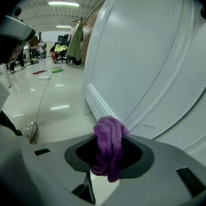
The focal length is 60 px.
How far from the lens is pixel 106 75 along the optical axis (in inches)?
5.03

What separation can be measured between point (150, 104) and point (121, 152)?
0.08m

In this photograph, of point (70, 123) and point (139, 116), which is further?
point (70, 123)

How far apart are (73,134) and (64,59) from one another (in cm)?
264.5

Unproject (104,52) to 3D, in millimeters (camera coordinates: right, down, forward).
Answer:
(0, -123, 123)

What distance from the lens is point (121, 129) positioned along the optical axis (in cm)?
10.1

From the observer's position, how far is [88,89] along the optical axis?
234mm

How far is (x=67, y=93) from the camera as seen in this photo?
0.57 metres

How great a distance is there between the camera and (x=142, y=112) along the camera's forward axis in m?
0.07

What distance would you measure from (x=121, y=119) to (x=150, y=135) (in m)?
0.06

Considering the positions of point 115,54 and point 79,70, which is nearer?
point 115,54

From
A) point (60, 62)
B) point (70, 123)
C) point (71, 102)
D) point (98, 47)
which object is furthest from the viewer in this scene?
point (60, 62)

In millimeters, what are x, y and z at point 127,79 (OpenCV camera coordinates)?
(36, -36, 84)

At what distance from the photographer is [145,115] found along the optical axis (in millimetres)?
67

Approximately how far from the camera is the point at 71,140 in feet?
0.22

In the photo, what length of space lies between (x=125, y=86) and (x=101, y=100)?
0.287 ft

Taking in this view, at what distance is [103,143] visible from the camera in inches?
3.28
